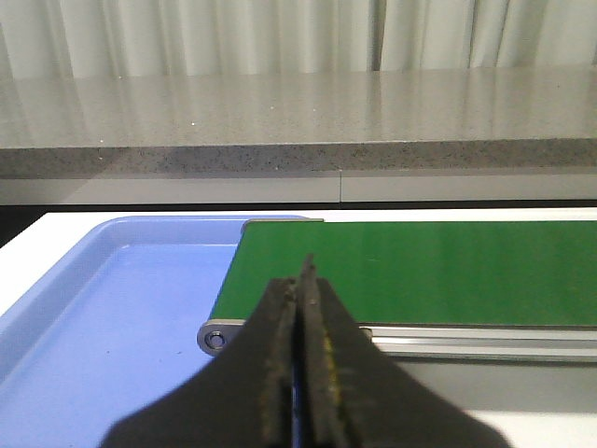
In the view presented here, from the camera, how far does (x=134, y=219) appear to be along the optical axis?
0.540m

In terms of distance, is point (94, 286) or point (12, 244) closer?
point (94, 286)

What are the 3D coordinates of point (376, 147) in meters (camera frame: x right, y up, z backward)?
(0.099, 0.072, -0.585)

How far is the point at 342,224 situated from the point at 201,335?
177 mm

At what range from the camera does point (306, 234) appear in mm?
417

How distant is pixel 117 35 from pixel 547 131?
0.981 m

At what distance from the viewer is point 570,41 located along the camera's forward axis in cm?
109.1

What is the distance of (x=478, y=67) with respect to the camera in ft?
3.602

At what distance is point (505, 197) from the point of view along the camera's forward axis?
24.13 inches

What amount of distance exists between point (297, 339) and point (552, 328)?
0.833 ft

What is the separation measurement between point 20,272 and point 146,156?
200 millimetres

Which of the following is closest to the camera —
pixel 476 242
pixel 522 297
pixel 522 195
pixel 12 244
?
pixel 522 297

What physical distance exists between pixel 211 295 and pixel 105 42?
925mm

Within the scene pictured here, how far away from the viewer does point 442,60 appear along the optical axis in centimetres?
110.6

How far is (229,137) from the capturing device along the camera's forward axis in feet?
2.045

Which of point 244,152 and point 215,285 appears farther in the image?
point 244,152

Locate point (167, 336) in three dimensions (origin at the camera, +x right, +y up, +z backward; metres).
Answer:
(-0.113, -0.114, -0.393)

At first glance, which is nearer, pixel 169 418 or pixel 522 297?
pixel 169 418

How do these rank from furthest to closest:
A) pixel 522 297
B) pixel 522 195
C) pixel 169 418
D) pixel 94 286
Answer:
pixel 522 195 → pixel 94 286 → pixel 522 297 → pixel 169 418

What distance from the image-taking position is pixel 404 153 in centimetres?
58.8

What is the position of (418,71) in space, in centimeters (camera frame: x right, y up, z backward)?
(28.0, 31.0, -108.1)

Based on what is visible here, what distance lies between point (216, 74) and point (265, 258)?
871 mm

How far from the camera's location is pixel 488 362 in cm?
34.9
